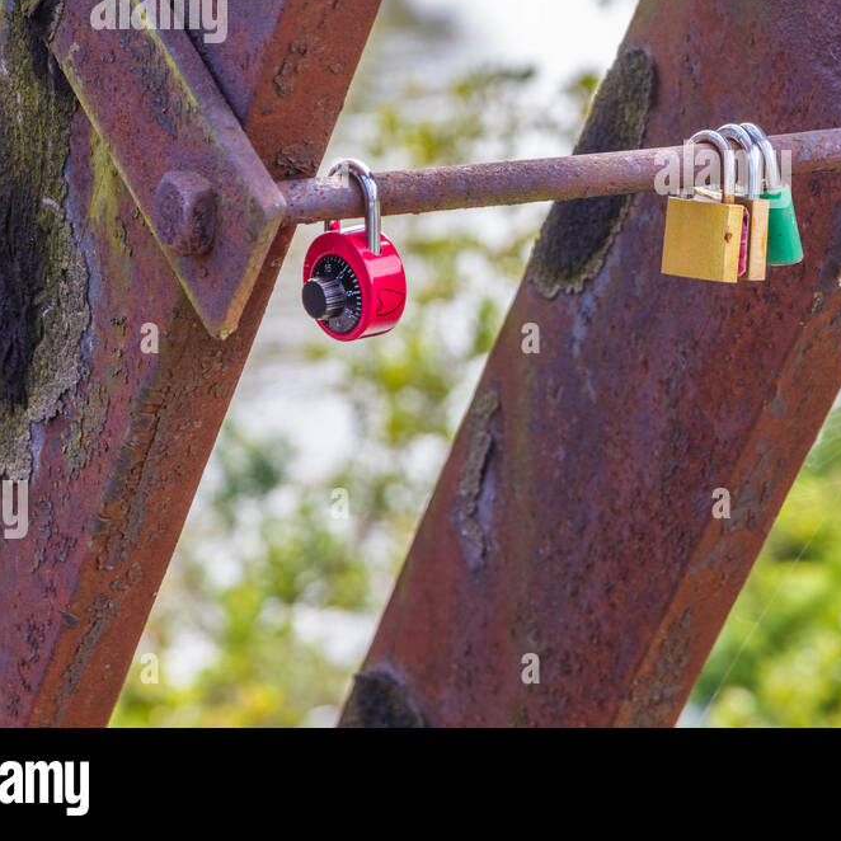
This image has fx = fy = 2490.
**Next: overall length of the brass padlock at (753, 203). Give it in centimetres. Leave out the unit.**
7.1

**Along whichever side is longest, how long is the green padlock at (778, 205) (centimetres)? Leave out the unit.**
6.8

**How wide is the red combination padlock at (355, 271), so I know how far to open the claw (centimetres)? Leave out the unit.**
4.5

